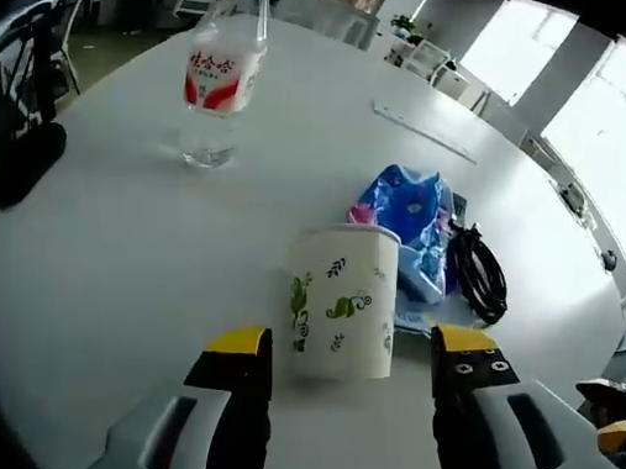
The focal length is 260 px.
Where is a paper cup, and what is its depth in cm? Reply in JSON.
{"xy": [342, 264], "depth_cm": 13.0}
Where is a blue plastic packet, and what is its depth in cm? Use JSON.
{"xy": [409, 203], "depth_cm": 25.6}
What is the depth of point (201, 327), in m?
0.13
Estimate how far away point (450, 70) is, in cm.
276.6
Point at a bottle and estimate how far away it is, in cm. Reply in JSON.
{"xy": [230, 36], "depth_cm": 12.2}
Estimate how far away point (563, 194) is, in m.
1.22
